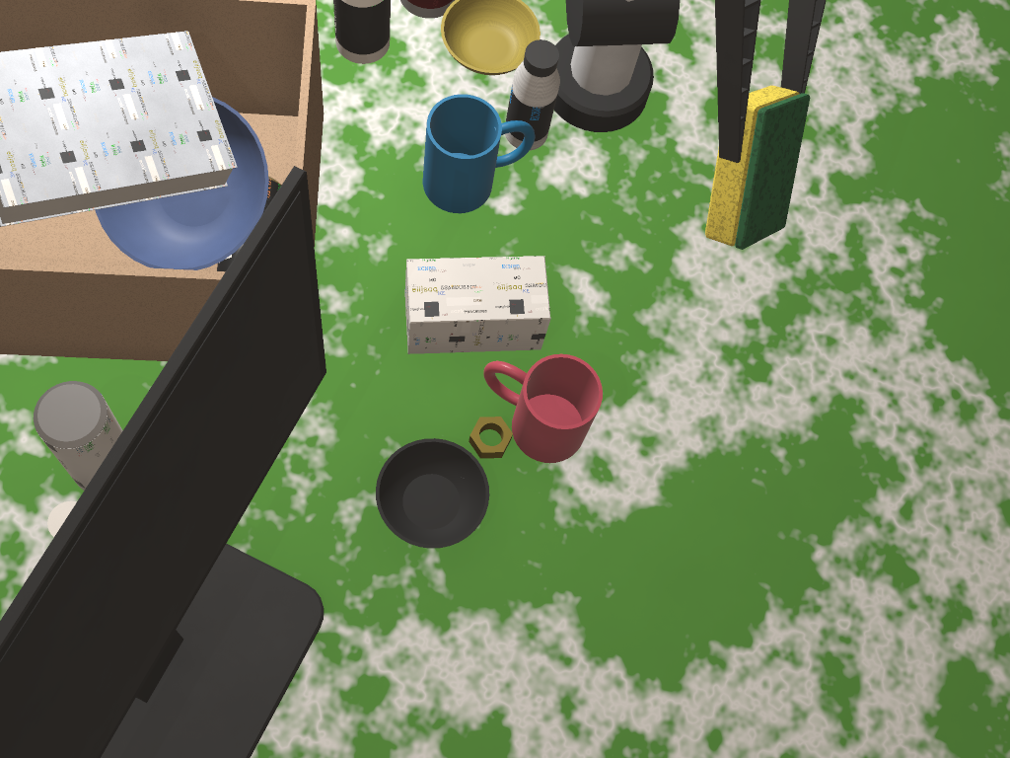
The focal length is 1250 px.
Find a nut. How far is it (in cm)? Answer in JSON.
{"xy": [493, 425], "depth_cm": 108.0}
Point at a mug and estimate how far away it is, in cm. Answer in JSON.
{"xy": [467, 136], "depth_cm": 115.6}
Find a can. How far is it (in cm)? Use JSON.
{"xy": [76, 427], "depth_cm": 91.8}
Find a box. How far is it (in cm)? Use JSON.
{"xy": [476, 304], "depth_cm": 105.6}
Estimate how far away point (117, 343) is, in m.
1.05
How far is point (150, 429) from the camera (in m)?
0.65
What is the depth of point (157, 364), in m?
1.08
